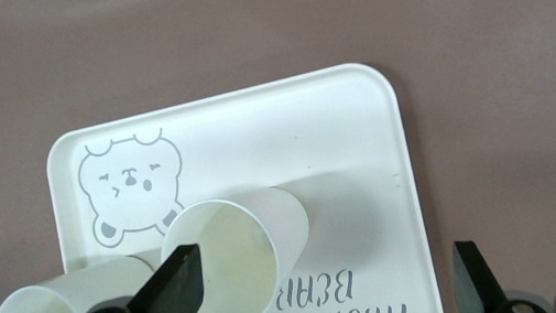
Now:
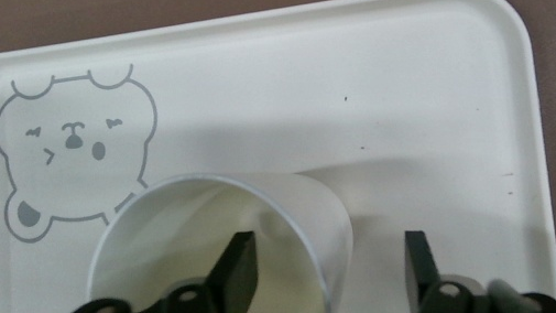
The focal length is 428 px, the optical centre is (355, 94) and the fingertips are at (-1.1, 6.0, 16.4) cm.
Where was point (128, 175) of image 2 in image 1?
[168, 199]
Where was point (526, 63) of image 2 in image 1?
[395, 109]
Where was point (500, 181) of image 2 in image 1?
[392, 179]
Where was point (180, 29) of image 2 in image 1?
[186, 105]
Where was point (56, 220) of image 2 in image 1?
[126, 232]
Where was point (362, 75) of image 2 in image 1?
[304, 122]
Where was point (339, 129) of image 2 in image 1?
[294, 156]
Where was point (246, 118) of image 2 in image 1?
[236, 155]
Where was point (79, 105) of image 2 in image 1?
[131, 157]
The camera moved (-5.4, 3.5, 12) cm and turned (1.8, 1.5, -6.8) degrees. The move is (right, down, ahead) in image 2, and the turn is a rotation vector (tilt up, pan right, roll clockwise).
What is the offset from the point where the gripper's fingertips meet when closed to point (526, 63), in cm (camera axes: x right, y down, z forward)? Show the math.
Match in image 1: (395, 109)
Lens distortion: small
Corrected for the turn = (395, 109) rotated by (-1.8, -1.5, 6.8) degrees = (381, 126)
Disparity in x = 381 - 526 = -145 px
Pixels from centre = 381 - 355 = 26 px
Depth = (focal length * move right - pixels from centre * move ahead) / disparity = (428 * (-5.4) - 26 * 12) / (-145) = (-2311.2 - 312) / (-145) = -2623.2 / (-145) = 18.1 cm
Right of the camera = (x - centre x) * depth / focal length = (526 - 355) * 18.1 / 428 = 7.2 cm
Down from the camera = (y - centre y) * depth / focal length = (63 - 94) * 18.1 / 428 = -1.3 cm
From the fingertips = (right, down, depth) - fingertips = (7.2, -1.3, 18.1) - (-1.1, 6.0, 16.4) = (8.3, -7.3, 1.7) cm
Between the fingers? no
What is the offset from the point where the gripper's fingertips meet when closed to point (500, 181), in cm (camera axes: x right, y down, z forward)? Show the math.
Match in image 1: (392, 179)
Lens distortion: small
Corrected for the turn = (392, 179) rotated by (-1.8, -1.5, 6.8) degrees = (370, 196)
Disparity in x = 370 - 500 = -130 px
Pixels from centre = 370 - 355 = 15 px
Depth = (focal length * move right - pixels from centre * move ahead) / disparity = (428 * (-5.4) - 15 * 12) / (-130) = (-2311.2 - 180) / (-130) = -2491.2 / (-130) = 19.2 cm
Right of the camera = (x - centre x) * depth / focal length = (500 - 355) * 19.2 / 428 = 6.5 cm
Down from the camera = (y - centre y) * depth / focal length = (181 - 94) * 19.2 / 428 = 3.9 cm
From the fingertips = (right, down, depth) - fingertips = (6.5, 3.9, 19.2) - (-1.1, 6.0, 16.4) = (7.6, -2.1, 2.8) cm
Between the fingers? no
